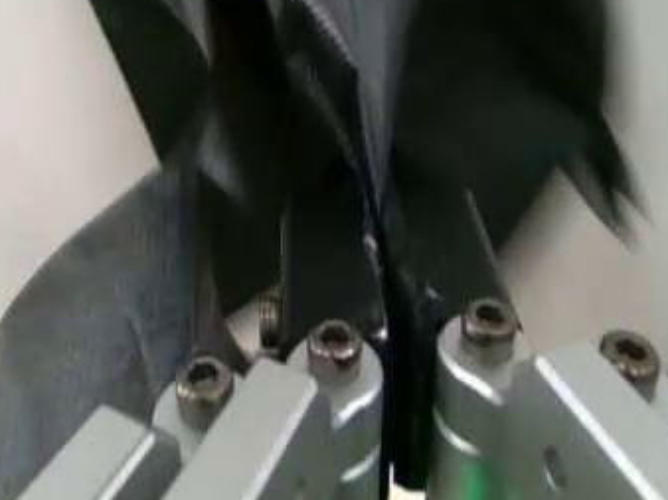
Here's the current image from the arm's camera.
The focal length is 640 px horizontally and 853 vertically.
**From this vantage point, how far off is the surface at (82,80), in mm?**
Close to 409 millimeters.

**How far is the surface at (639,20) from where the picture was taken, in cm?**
About 37.3 centimeters from the camera.

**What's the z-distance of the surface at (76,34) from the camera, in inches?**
Around 15.6 inches.

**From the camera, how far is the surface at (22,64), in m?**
0.407 meters from the camera.

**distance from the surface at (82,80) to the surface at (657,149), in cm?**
36.9 centimeters or so.

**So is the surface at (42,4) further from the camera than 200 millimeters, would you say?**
yes

